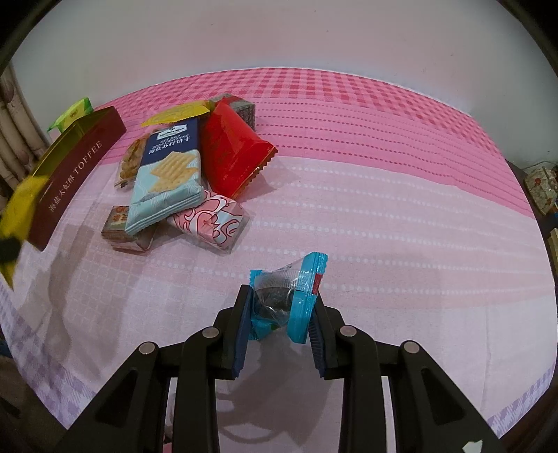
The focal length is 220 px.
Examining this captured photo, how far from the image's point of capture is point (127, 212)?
13.8 cm

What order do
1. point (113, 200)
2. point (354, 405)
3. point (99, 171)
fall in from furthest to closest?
point (99, 171), point (113, 200), point (354, 405)

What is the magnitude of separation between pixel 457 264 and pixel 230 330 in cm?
17.6

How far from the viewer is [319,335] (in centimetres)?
7.8

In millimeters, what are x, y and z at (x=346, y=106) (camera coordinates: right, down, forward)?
(94, -177, 243)

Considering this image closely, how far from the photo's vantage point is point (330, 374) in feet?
0.209

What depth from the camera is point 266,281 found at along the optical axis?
0.108m

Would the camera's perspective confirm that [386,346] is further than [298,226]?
No

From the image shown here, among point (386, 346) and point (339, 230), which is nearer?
point (386, 346)

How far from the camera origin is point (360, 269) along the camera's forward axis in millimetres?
134

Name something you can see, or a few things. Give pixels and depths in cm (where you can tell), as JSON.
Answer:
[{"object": "pink-patterned bar", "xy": [213, 223], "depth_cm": 12.8}, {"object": "red packet", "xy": [234, 153], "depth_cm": 14.7}, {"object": "blue-and-teal cracker pack", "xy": [167, 178], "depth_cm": 12.6}, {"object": "small brown wrapped cake", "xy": [122, 227]}, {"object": "small blue-edged wrapper", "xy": [289, 296], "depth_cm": 9.8}]

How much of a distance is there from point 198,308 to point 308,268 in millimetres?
76

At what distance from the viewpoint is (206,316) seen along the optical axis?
0.401ft

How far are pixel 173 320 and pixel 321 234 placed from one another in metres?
0.116

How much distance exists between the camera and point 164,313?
0.122 meters

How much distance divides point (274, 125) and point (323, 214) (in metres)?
0.129

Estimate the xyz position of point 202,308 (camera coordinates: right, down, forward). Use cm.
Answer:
(-4.8, 4.5, 12.5)

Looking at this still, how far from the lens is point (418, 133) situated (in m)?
0.219
